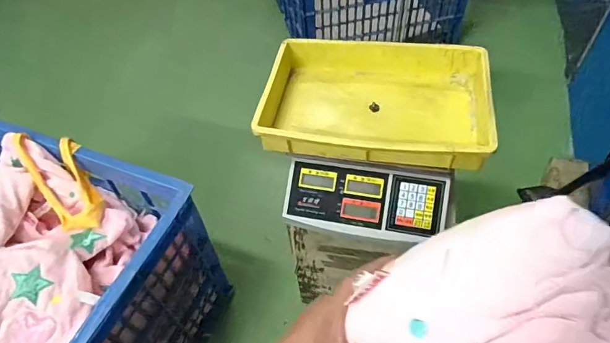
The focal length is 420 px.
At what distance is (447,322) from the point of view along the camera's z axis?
1.055ft

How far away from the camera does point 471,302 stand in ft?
1.040

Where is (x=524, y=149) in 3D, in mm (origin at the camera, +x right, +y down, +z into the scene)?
(780, -78, 1475)

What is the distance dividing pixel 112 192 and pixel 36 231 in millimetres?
172

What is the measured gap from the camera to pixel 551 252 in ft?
0.990

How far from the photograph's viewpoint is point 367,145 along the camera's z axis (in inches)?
25.14

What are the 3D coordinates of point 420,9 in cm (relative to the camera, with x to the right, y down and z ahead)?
(42.1, -59.1, 151.9)

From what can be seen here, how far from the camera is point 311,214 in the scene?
695mm

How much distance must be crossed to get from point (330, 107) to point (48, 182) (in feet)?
1.949

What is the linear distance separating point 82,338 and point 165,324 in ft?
0.797

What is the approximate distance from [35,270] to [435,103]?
2.386ft

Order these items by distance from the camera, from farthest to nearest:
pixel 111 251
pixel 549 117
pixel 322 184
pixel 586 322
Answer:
1. pixel 549 117
2. pixel 111 251
3. pixel 322 184
4. pixel 586 322

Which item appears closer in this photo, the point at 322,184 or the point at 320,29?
the point at 322,184

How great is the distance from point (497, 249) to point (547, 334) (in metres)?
0.066

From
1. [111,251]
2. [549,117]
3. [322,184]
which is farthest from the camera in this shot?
[549,117]

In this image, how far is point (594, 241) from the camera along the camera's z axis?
0.300m

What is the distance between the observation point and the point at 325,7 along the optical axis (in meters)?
1.415

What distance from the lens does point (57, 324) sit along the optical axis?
68.8 centimetres

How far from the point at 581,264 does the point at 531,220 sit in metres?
0.043

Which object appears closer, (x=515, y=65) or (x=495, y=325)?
(x=495, y=325)

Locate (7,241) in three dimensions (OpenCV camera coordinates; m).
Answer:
(-0.575, 0.136, 0.806)

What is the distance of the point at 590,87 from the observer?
4.236 ft

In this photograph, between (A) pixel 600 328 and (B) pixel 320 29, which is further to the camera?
(B) pixel 320 29
